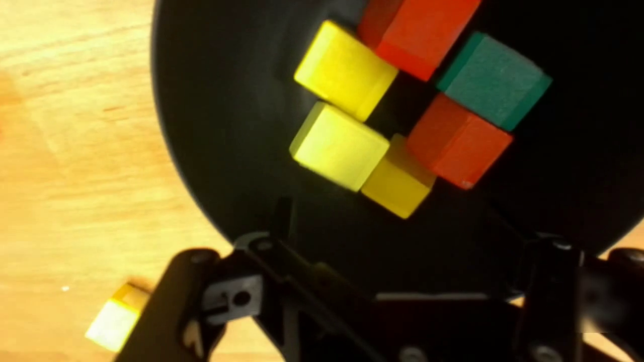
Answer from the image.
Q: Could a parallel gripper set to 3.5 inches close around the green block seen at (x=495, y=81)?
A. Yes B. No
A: A
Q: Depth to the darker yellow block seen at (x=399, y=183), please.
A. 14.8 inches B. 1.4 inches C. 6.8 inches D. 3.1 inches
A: C
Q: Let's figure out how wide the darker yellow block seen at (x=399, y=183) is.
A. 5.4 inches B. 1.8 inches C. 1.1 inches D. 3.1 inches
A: C
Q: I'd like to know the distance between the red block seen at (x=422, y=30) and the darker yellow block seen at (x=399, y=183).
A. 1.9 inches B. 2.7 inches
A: B
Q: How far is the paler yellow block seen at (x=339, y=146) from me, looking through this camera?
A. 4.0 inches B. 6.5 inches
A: B
